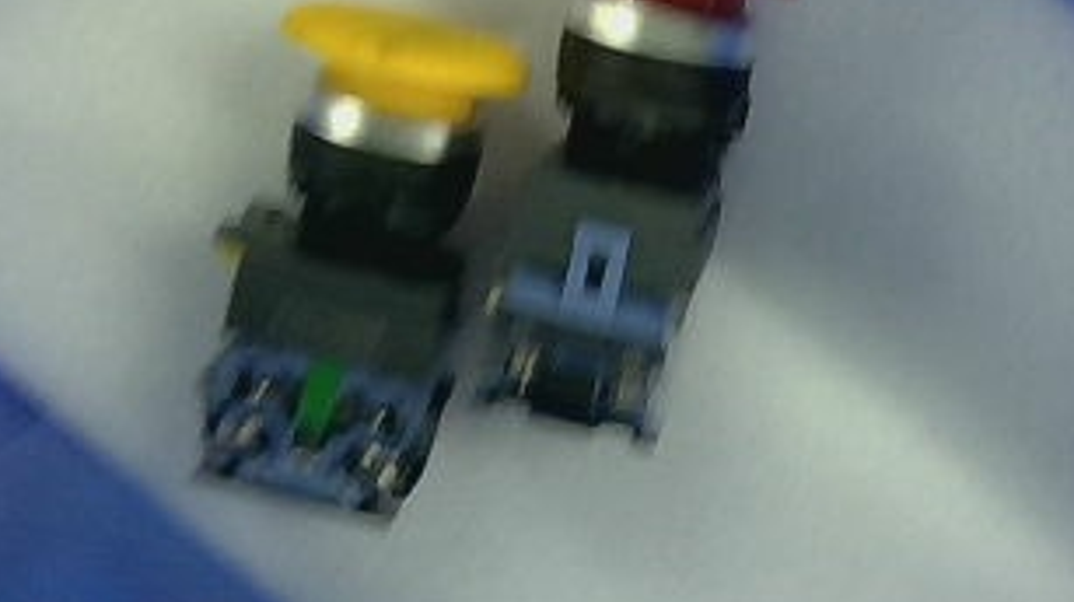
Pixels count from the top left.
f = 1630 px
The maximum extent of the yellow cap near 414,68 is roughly 33 mm.
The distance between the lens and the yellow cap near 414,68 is 236 mm.
